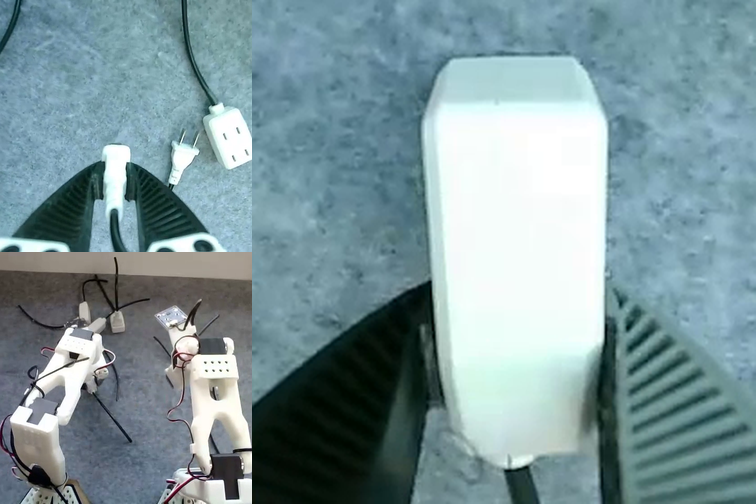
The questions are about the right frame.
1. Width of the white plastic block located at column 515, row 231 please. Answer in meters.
Maybe 0.022 meters.
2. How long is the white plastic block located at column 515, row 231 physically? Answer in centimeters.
close to 5.8 centimeters
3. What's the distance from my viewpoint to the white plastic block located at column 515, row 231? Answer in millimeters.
Roughly 101 millimeters.
